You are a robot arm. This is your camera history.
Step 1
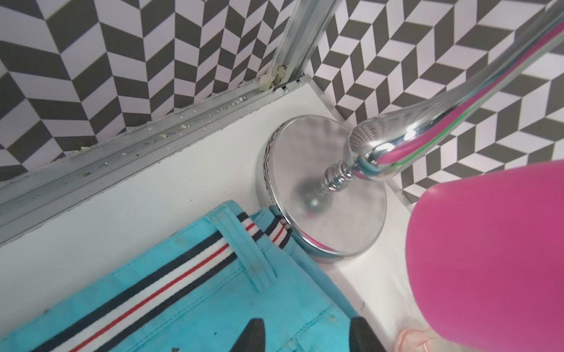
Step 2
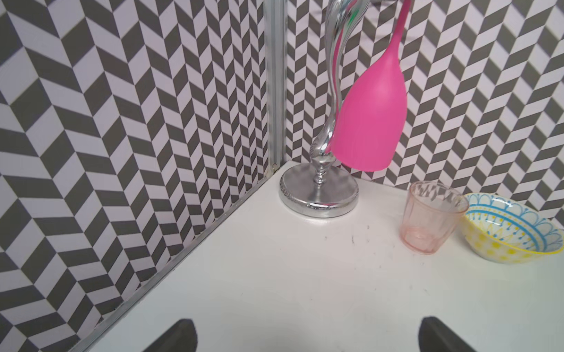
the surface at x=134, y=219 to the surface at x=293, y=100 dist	36.6 cm.
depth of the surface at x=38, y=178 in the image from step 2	21.7 cm.
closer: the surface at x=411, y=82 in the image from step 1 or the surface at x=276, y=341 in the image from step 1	The surface at x=276, y=341 in the image from step 1.
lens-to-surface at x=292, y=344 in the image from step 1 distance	17.3 cm.
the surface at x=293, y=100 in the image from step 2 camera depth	51.5 cm.
